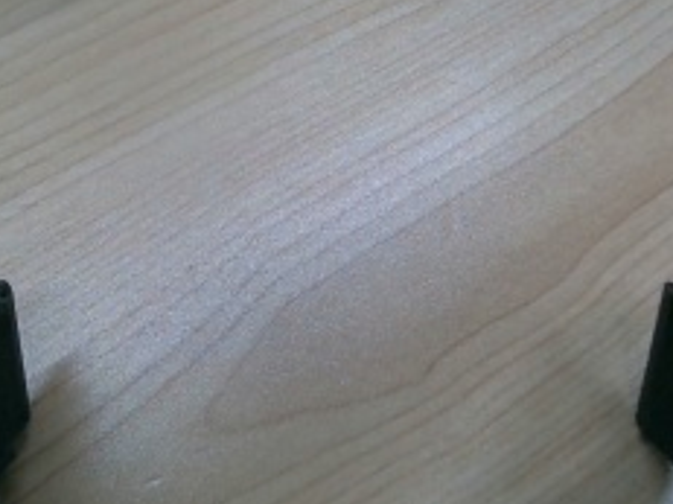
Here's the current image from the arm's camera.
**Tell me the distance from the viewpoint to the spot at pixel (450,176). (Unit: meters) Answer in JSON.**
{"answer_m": 0.119}

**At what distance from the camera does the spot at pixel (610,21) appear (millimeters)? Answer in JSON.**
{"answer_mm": 142}

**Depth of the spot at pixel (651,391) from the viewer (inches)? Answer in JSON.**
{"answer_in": 3.6}

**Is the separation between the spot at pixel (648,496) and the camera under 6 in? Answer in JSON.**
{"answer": true}

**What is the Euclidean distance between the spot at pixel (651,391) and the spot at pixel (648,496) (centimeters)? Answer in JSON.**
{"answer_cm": 1.7}

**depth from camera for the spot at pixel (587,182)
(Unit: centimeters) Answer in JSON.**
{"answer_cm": 12.2}

